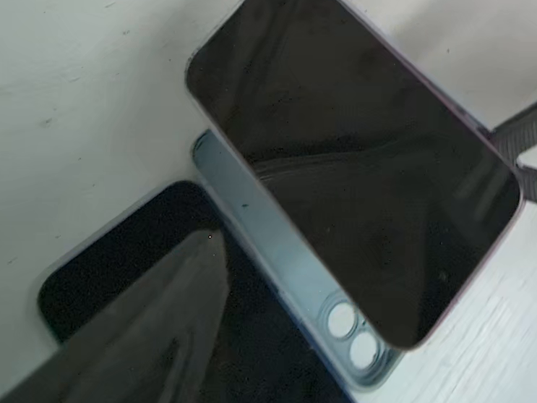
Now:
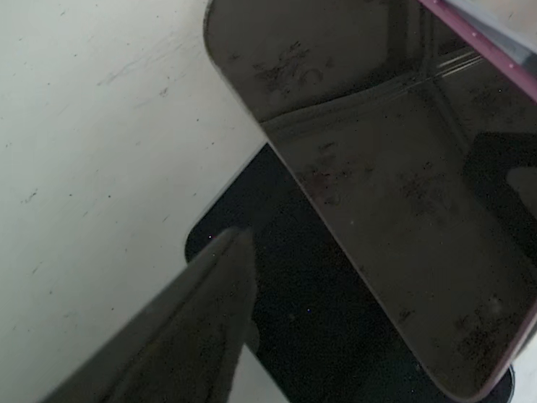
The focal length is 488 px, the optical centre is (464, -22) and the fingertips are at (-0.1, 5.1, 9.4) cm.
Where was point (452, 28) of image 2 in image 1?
[440, 101]
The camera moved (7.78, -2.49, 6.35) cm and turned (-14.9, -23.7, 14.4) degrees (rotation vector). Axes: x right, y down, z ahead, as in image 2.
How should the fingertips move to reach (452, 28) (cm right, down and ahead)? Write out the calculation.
In image 1: (440, 101)
Lens distortion: small
Corrected for the turn = (440, 101) rotated by (14.9, 23.7, -14.4) degrees = (664, -49)
Disparity in x = 664 − 452 = 212 px
Pixels from centre = 664 − 464 = 200 px
Depth = (focal length × move right − pixels from centre × move ahead) ÷ disparity = (488 × 7.78 − 200 × 6.35) ÷ 212 = (3796.64 − 1270) ÷ 212 = 2526.64 ÷ 212 = 11.9 cm
Right of the camera = (x − centre x) × depth ÷ focal length = (452 − 464) × 11.9 ÷ 488 = -0.3 cm
Down from the camera = (y − centre y) × depth ÷ focal length = (28 − (-22)) × 11.9 ÷ 488 = 1.2 cm
Offset = (right, down, depth) − fingertips = (-0.3, 1.2, 11.9) − (-0.1, 5.1, 9.4) = (-0.2, -3.9, 2.5) cm
Would closing now pinch that exact spot? no
